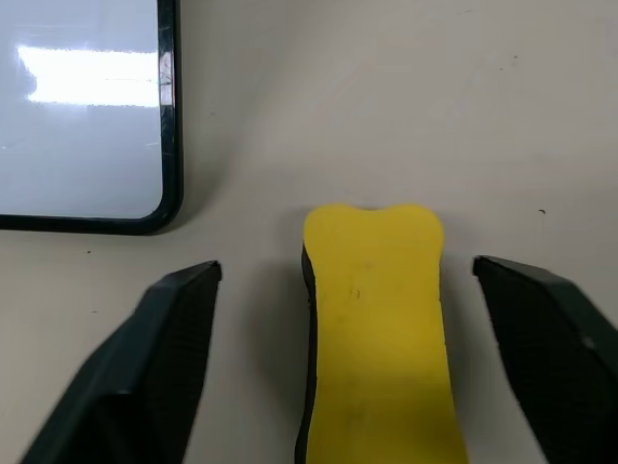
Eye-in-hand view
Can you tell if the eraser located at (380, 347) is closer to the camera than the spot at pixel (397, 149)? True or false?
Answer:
true
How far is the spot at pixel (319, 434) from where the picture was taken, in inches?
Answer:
about 3.6 inches
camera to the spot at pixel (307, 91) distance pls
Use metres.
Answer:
about 0.128 metres
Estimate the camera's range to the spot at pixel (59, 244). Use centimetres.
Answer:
about 11.8 centimetres
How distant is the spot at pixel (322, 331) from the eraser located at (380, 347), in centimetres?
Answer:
about 1.4 centimetres
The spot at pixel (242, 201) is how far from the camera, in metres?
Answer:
about 0.122 metres
